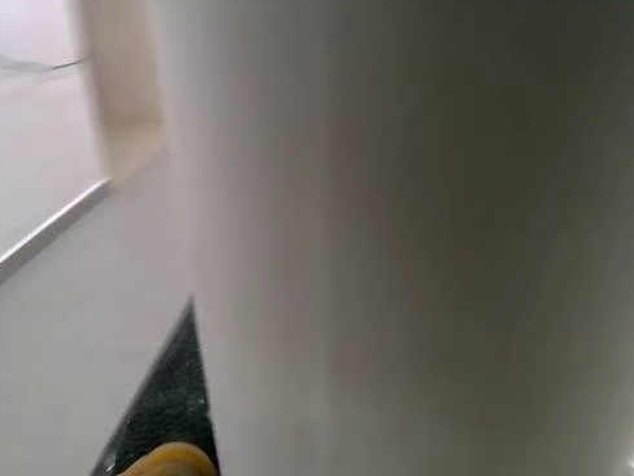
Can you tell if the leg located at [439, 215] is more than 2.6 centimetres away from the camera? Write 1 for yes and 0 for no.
1

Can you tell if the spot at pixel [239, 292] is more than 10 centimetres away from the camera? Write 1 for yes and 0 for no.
0

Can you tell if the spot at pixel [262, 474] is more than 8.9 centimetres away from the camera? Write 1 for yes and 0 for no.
0

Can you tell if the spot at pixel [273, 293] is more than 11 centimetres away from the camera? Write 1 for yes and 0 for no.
0

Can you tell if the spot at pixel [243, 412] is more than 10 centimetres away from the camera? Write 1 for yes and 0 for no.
0

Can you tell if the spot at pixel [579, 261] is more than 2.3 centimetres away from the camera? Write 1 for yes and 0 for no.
1

